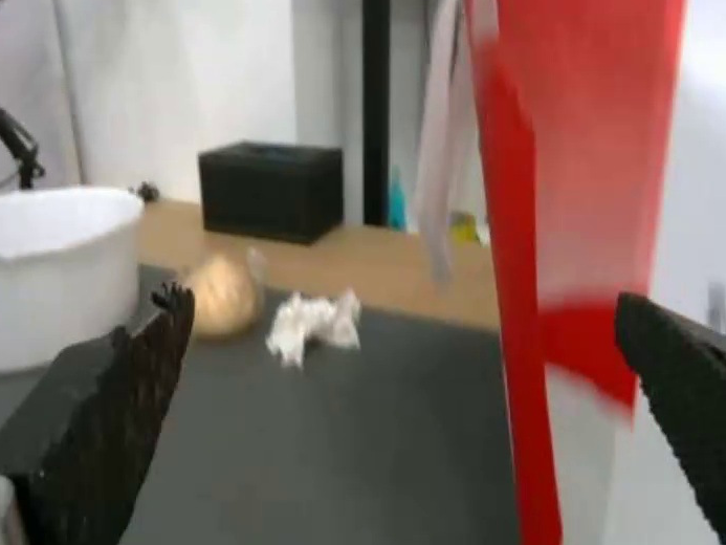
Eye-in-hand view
What depth does the camera see the point at (x=438, y=203) at?
a. 27.0 cm
b. 54.6 cm
c. 13.4 cm
a.
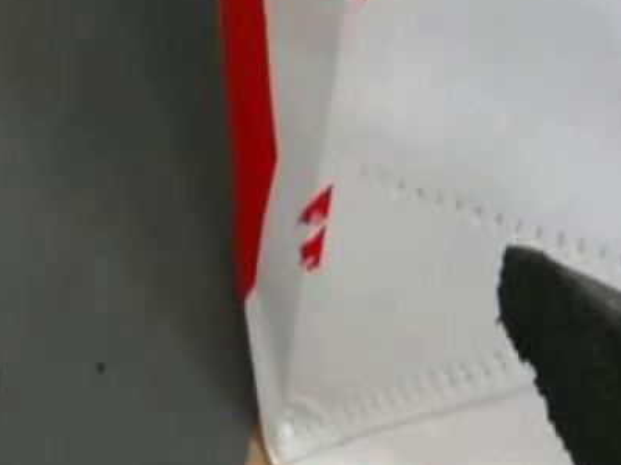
What depth does the camera see the point at (x=435, y=255) at?
a. 21.9 cm
b. 40.3 cm
a.
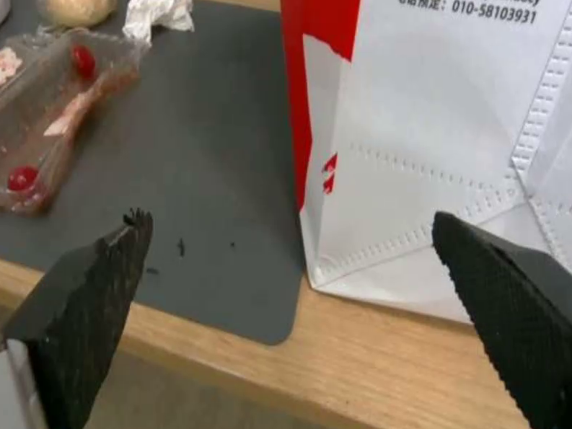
What depth does the camera see the point at (x=26, y=152) at?
a. 133.3 cm
b. 270.8 cm
c. 32.3 cm
d. 65.6 cm
c.
